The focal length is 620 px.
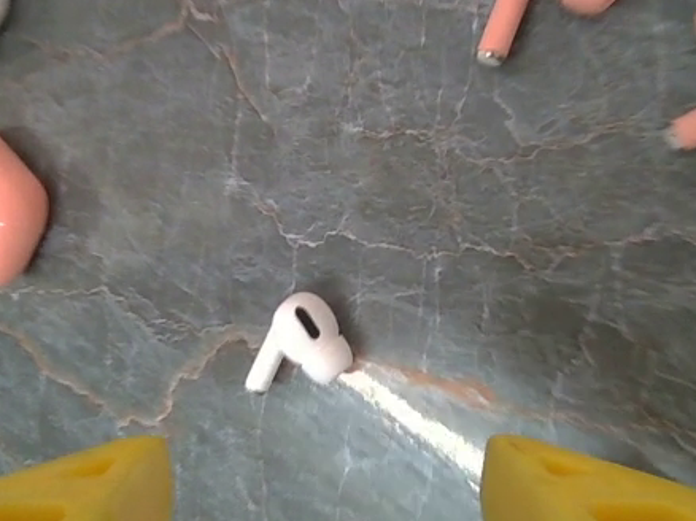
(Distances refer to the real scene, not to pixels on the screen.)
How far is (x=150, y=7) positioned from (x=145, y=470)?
14.8cm

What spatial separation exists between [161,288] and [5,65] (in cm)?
11.2

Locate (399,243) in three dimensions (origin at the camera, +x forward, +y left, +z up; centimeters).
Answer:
(14.5, -1.2, 0.4)

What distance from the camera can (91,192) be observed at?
0.198 m

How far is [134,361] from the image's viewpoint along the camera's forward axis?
191 mm

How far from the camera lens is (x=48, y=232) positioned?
0.210m

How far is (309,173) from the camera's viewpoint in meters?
0.157

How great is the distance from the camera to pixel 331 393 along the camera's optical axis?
0.157 metres

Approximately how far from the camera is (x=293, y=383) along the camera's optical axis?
0.162m

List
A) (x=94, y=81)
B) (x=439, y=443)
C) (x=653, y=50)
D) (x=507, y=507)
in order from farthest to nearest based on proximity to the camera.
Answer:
(x=94, y=81)
(x=439, y=443)
(x=653, y=50)
(x=507, y=507)

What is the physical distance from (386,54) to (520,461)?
0.098m

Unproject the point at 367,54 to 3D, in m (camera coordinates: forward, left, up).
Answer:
(0.147, -0.005, 0.049)

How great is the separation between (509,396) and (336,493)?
0.052 meters

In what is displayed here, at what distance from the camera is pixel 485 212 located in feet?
0.444

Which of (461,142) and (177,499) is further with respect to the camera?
(177,499)

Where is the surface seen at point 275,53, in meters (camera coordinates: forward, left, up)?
(0.160, 0.019, 0.055)

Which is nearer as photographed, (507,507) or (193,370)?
(507,507)

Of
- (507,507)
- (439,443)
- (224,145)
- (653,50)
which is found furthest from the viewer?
(224,145)

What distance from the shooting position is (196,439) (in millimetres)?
180

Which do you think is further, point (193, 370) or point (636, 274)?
point (193, 370)

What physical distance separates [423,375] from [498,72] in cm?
6.9

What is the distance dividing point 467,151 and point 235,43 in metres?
0.073

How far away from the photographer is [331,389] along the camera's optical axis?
15.7cm
